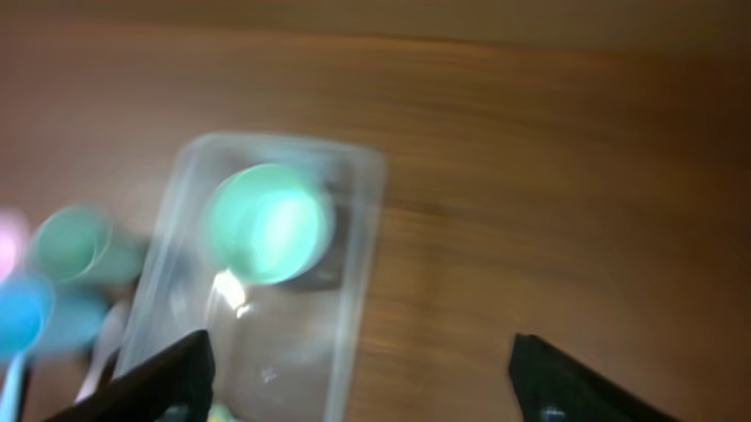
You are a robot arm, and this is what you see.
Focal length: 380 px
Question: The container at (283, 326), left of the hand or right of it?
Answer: Left

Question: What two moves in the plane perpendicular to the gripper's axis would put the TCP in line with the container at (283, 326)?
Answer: 9.5 cm left / 20.6 cm down

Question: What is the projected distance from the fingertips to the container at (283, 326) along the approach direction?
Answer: About 23.9 cm

